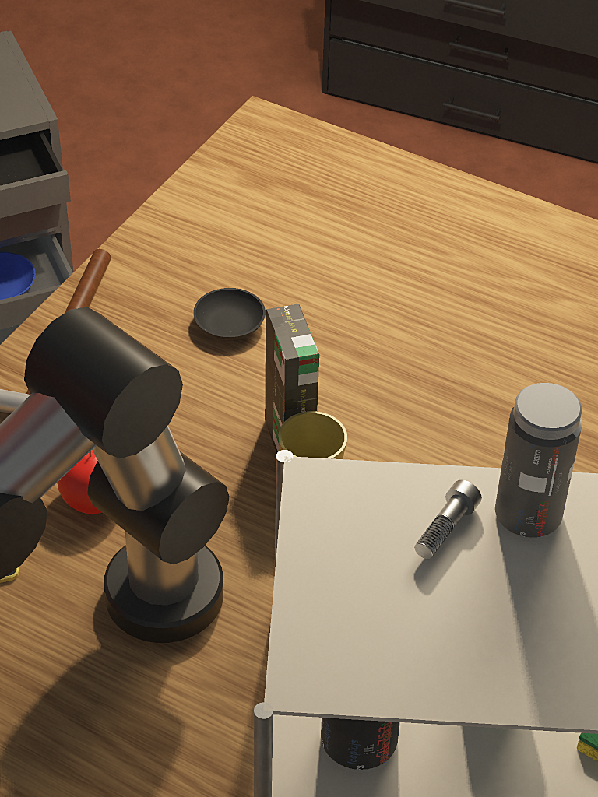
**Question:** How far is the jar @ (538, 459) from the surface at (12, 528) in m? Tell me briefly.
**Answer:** 0.49 meters or so.

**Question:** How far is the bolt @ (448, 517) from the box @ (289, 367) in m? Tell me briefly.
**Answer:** 0.35 meters or so.

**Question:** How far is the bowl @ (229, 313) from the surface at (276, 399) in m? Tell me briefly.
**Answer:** 0.25 meters or so.

